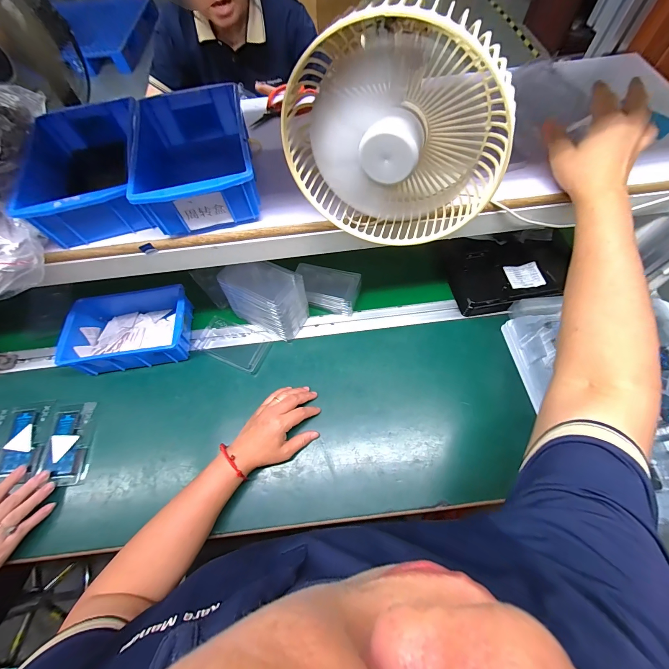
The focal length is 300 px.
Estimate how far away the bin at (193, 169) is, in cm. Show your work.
Endpoints: (195, 88), (195, 233)
Real size ≈ 18.8 cm
Apparent size = 233 - 88 = 145 px
Depth = focal length * real size / apparent size = 300 * 18.8 / 145 = 38.9 cm
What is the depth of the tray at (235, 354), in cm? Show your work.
Endpoints: (192, 334), (260, 365)
Real size ≈ 14.0 cm
Apparent size = sqrt((260 - 192)^2 + (365 - 334)^2) = 75 px
Depth = focal length * real size / apparent size = 300 * 14.0 / 75 = 56.0 cm
